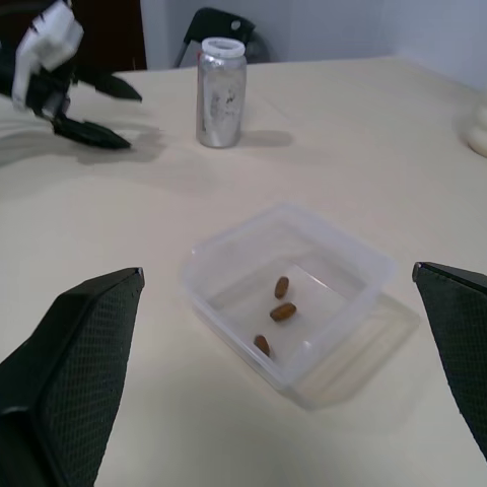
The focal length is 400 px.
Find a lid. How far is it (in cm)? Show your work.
Pixel: (214, 46)
Edge pixels: (202, 44), (245, 50)
Size in the image = √((245 − 202)² + (50 − 44)²) = 43 px
Actual size ≈ 4.6 cm
Depth = focal length × actual size / size in the image = 400 × 4.6 / 43 = 42.8 cm
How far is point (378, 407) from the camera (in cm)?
23.1
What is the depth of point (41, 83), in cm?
36.7
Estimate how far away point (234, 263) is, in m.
0.319
